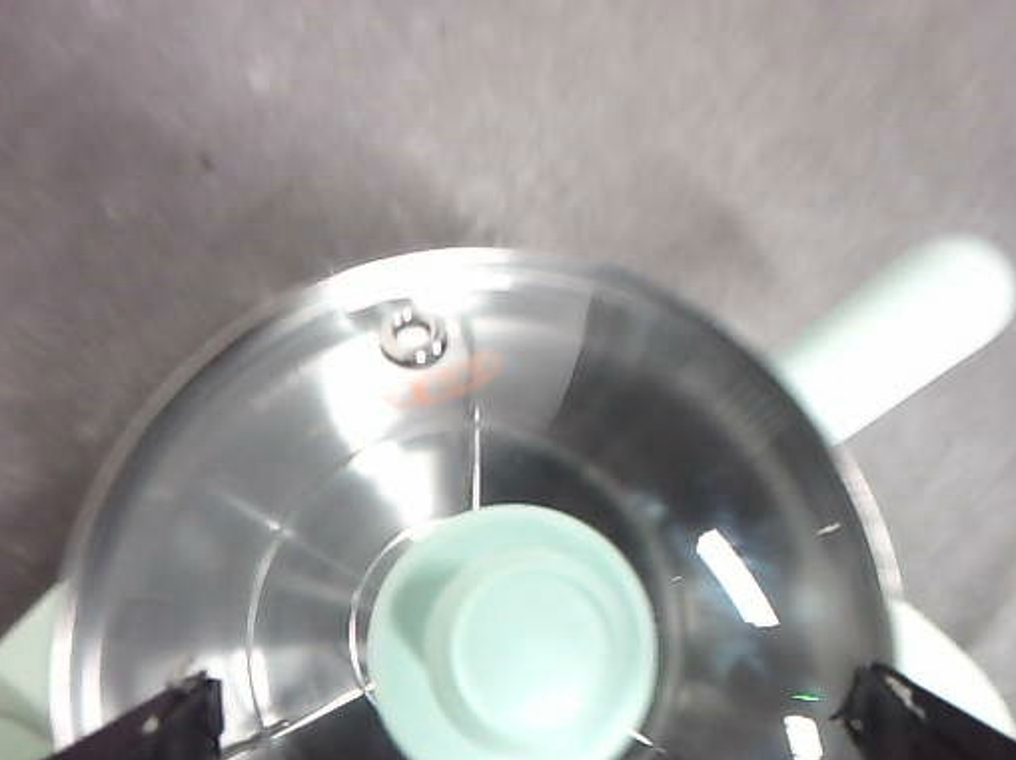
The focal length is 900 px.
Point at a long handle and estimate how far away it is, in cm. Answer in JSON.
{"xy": [945, 300], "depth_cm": 22.9}
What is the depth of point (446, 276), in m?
0.18
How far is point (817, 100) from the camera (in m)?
0.37
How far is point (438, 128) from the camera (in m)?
0.34
